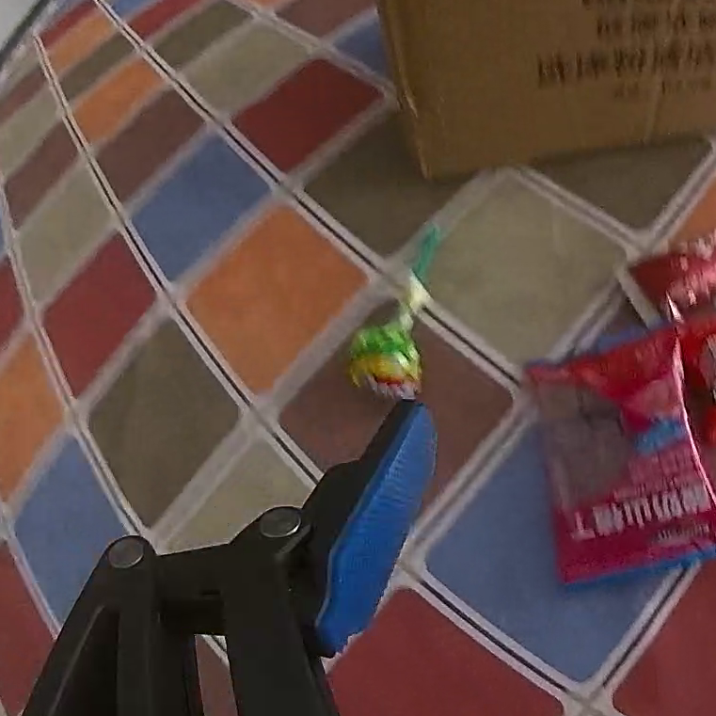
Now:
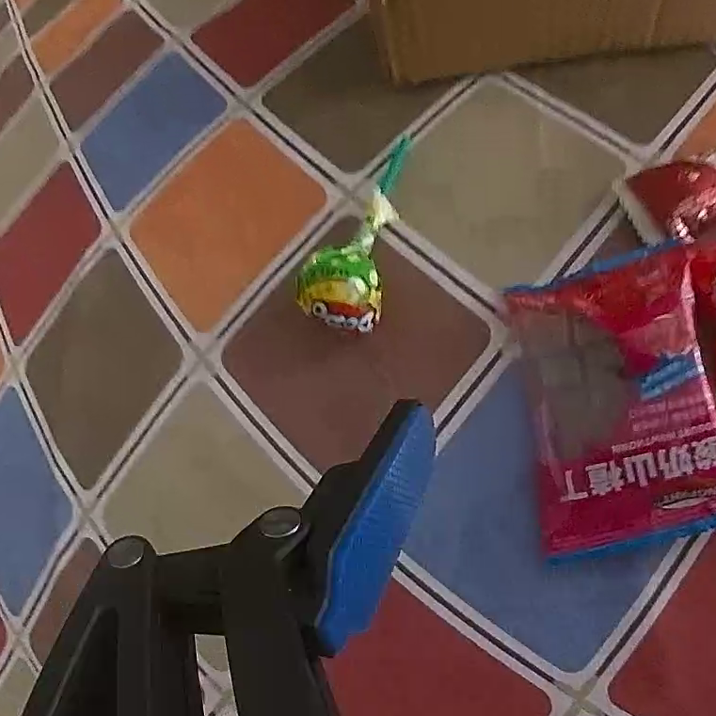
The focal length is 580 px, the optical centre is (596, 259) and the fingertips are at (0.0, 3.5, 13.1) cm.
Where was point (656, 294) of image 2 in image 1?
[651, 366]
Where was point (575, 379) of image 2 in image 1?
[583, 437]
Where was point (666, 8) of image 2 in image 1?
[662, 107]
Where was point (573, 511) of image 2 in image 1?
[582, 547]
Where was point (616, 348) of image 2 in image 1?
[618, 412]
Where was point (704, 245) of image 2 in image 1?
[693, 322]
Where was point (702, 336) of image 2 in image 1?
[690, 400]
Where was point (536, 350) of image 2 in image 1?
[551, 414]
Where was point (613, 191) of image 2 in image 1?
[615, 277]
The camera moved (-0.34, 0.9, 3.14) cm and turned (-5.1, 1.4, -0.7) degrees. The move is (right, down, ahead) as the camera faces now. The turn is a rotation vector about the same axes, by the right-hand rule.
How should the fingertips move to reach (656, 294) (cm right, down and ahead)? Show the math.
In image 1: (651, 366)
Lens distortion: small
With the camera's turn undone = (651, 366) rotated by (5.1, -1.4, 0.7) degrees = (635, 314)
Shift in x = 635 - 656 = -21 px
Pixels from centre = 635 - 596 = 39 px
Depth = (focal length * move right - pixels from centre * move ahead) / shift = (580 * (-0.34) - 39 * 3.14) / (-21) = (-197.2 - 122.46) / (-21) = -319.66 / (-21) = 15.2 cm
Right of the camera = (x - centre x) * depth / focal length = (656 - 596) * 15.2 / 580 = 1.6 cm
Down from the camera = (y - centre y) * depth / focal length = (294 - 259) * 15.2 / 580 = 0.9 cm
Offset = (right, down, depth) - fingertips = (1.6, 0.9, 15.2) - (0.0, 3.5, 13.1) = (1.6, -2.6, 2.1) cm
Would the fingertips close on that exact spot? no
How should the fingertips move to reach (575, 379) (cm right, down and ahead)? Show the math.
In image 1: (583, 437)
Lens distortion: small
With the camera's turn undone = (583, 437) rotated by (5.1, -1.4, 0.7) degrees = (567, 382)
Shift in x = 567 - 575 = -8 px, too small to triangulate
Estimated depth ≈ 15.1 cm
Right of the camera = (x - centre x) * depth / focal length = (575 - 596) * 15.1 / 580 = -0.5 cm
Down from the camera = (y - centre y) * depth / focal length = (379 - 259) * 15.1 / 580 = 3.1 cm
Offset = (right, down, depth) - fingertips = (-0.5, 3.1, 15.1) - (0.0, 3.5, 13.1) = (-0.5, -0.4, 2.0) cm
Would the fingertips close on that exact spot? no
